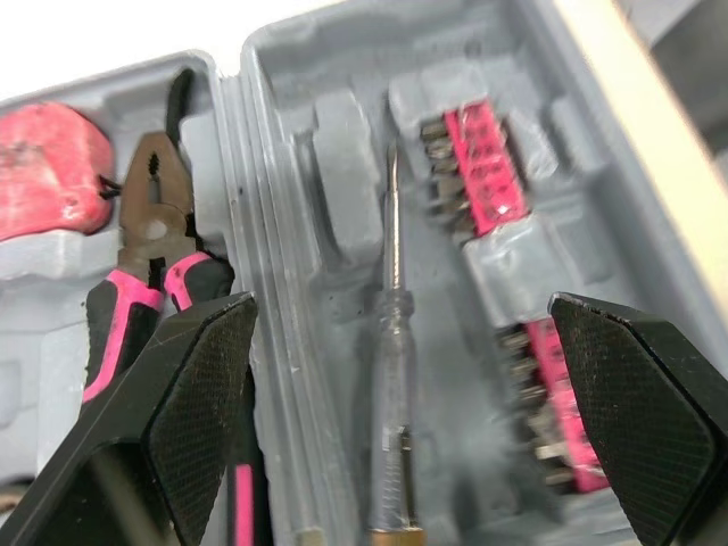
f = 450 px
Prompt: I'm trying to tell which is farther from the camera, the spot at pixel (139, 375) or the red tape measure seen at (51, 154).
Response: red tape measure seen at (51, 154)

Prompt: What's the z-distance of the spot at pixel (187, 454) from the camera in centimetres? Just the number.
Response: 6.6

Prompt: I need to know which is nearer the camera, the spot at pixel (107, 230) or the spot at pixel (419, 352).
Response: spot at pixel (419, 352)

